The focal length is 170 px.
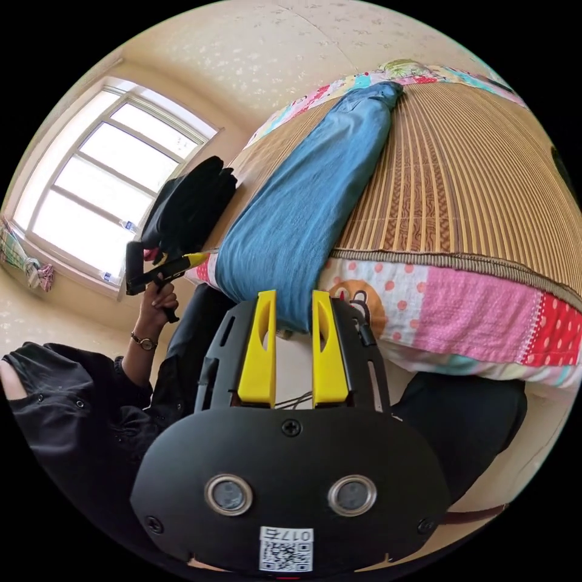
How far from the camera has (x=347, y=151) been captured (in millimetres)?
237

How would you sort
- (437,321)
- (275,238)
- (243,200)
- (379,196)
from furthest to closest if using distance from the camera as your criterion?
(243,200) > (275,238) > (379,196) > (437,321)

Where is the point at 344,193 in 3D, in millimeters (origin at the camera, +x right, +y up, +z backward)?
(72, 144, -204)

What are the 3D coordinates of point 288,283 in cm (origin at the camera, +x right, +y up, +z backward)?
(-0.4, 2.0, -23.6)

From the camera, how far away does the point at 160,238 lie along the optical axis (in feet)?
1.539

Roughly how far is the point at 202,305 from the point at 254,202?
1.088 ft

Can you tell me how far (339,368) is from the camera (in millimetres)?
69

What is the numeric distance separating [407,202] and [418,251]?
0.074m

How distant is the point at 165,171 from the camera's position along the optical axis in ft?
4.223

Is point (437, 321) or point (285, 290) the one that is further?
point (285, 290)

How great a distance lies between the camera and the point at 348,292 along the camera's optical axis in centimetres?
19.1

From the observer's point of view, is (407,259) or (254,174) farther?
(254,174)

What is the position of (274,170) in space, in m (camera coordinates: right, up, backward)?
(-0.054, 0.391, -0.437)

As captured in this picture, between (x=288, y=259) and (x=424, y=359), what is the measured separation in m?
0.217

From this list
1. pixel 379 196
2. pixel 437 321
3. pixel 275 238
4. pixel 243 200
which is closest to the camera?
pixel 437 321

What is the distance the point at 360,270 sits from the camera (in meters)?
0.181

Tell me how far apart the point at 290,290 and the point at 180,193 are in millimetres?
578

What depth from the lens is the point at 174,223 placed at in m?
0.472

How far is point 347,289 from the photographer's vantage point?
19.2cm

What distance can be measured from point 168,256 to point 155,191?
1439mm

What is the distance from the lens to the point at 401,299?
0.480 ft

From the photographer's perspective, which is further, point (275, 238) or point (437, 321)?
point (275, 238)

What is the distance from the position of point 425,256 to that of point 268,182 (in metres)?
0.429
